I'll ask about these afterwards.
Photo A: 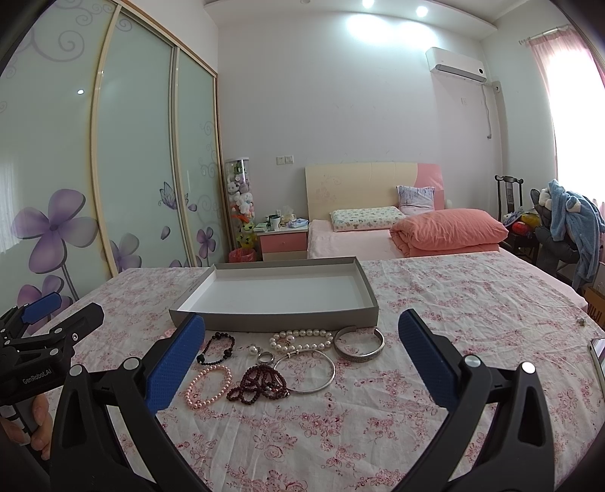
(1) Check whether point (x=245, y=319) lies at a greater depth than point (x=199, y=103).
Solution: no
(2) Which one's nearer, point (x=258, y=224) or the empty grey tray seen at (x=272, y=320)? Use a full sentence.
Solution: Of the two, point (x=258, y=224) and the empty grey tray seen at (x=272, y=320), the one nearest the camera is the empty grey tray seen at (x=272, y=320).
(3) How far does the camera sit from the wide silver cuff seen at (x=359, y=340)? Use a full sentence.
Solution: Judging by eye, the wide silver cuff seen at (x=359, y=340) is 28.9 cm from the camera.
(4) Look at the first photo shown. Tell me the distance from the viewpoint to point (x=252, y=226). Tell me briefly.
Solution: In camera coordinates, point (x=252, y=226) has a depth of 229.0 cm.
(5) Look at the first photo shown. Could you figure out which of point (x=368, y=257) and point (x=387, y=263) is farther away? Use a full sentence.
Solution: When point (x=368, y=257) and point (x=387, y=263) are compared by camera distance, the farther is point (x=368, y=257).
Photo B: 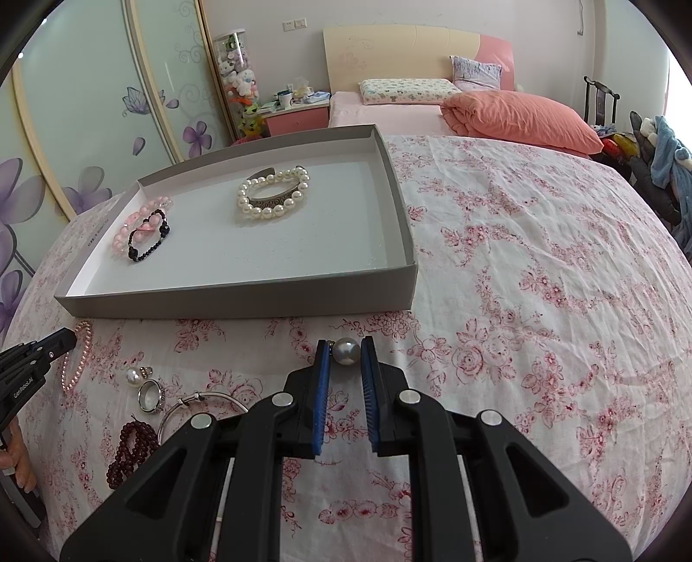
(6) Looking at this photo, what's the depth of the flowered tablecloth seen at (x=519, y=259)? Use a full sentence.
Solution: The estimated depth of the flowered tablecloth seen at (x=519, y=259) from the camera is 15.4 cm.
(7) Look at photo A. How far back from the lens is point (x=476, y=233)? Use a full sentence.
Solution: The estimated depth of point (x=476, y=233) from the camera is 106.8 cm.
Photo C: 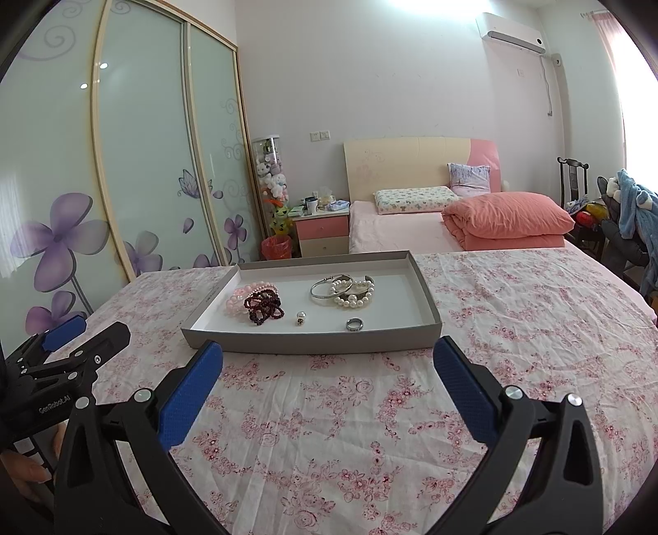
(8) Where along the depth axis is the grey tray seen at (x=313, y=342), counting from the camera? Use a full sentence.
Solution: The range from the camera to the grey tray seen at (x=313, y=342) is 26.9 cm.
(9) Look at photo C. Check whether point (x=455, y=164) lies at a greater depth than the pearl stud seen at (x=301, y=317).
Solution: yes
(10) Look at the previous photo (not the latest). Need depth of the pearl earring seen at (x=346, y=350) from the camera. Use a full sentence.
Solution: Seen from the camera, the pearl earring seen at (x=346, y=350) lies at a depth of 11.8 cm.
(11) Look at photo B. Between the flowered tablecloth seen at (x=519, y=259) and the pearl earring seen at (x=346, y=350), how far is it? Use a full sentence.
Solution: The segment joining the pearl earring seen at (x=346, y=350) and the flowered tablecloth seen at (x=519, y=259) has a length of 13.2 cm.
